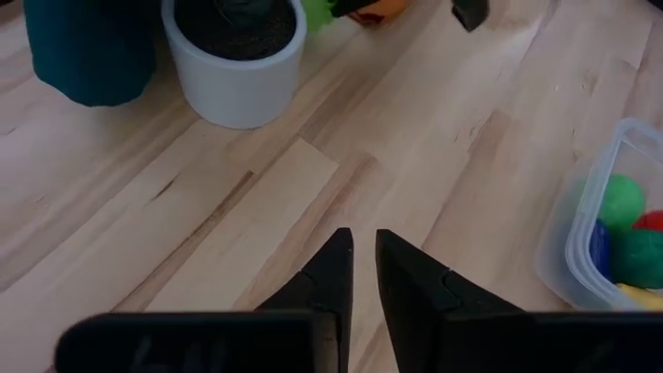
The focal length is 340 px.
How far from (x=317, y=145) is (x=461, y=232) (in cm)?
14.3

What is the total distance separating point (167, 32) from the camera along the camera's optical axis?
0.681 ft

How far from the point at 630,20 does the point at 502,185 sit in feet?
1.269

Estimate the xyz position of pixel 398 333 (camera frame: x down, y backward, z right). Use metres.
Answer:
(0.035, -0.082, 0.016)

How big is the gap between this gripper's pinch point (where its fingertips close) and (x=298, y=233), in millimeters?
150

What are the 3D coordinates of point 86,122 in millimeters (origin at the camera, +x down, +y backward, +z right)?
(-50, -247, -184)

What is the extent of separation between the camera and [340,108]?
30.4 cm

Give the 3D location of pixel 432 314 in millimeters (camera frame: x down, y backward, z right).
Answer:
(22, -59, 18)

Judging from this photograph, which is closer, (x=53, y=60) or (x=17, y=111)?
(x=53, y=60)

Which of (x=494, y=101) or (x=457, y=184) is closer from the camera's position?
(x=457, y=184)

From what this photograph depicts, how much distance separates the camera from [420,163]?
301 millimetres

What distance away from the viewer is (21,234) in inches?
8.39

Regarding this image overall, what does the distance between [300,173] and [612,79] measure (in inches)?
16.40

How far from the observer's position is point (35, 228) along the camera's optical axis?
21.6 centimetres

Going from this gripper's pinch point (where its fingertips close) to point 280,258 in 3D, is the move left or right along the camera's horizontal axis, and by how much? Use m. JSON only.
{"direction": "left", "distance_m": 0.049}

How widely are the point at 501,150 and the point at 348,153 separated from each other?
158 mm

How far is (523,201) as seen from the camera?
1.020ft

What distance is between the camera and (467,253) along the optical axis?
27.9cm

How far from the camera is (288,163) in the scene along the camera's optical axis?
273mm

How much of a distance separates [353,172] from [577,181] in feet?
0.770

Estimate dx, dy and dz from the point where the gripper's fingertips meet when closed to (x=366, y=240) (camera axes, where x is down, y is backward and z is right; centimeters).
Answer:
(2.1, -15.4, 1.5)

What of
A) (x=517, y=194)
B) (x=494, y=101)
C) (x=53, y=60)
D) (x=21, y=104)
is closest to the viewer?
(x=53, y=60)

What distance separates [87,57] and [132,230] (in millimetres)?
111

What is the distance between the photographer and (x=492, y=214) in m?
0.298

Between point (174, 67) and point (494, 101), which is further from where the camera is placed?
point (494, 101)

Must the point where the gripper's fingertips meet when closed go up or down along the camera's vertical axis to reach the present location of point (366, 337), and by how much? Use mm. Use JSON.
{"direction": "down", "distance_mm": 86}

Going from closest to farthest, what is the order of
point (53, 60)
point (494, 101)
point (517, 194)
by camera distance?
point (53, 60) → point (517, 194) → point (494, 101)
